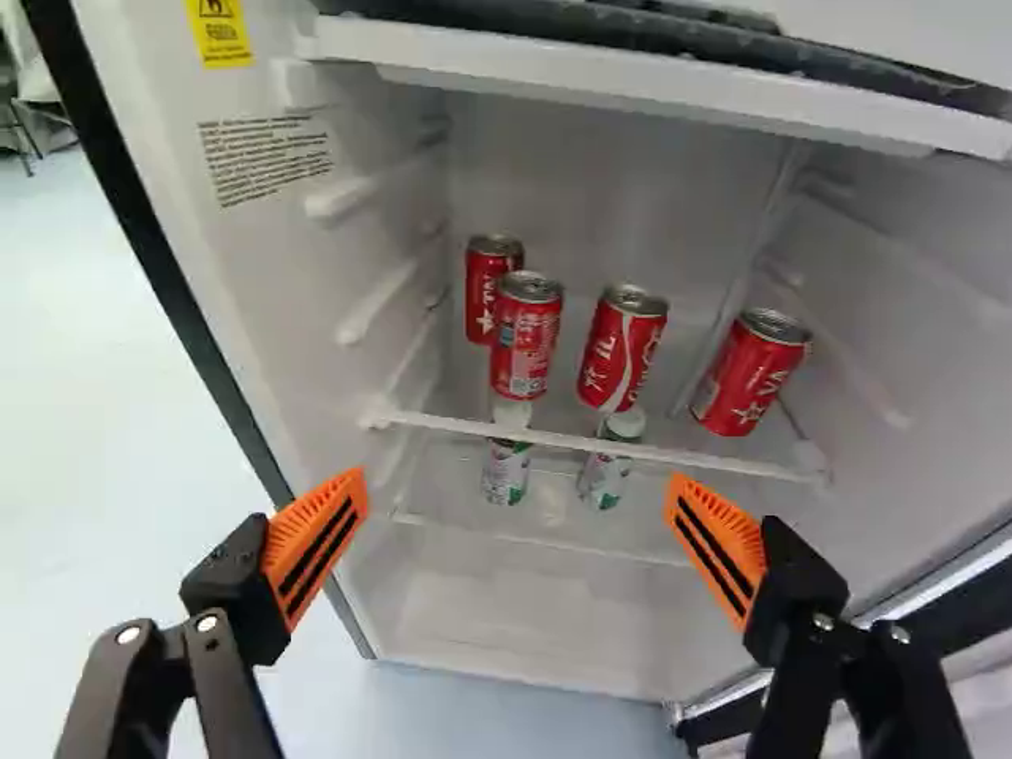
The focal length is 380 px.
**Question:** Width of the red can at 630,317 please. Answer in centimetres. Use a full sentence.
**Answer:** The width across the red can at 630,317 works out to 5.5 cm.

**Question:** What's the overall length of the red can at 630,317? Answer in centimetres. Use a full sentence.
**Answer:** At its longest, the red can at 630,317 measures roughly 10.8 cm.

**Question:** Which of these two is further from the camera: the white-capped bottle at 603,478, the red can at 630,317? Use a full sentence.
**Answer:** Of the white-capped bottle at 603,478 and the red can at 630,317, the one farther from the camera is the white-capped bottle.

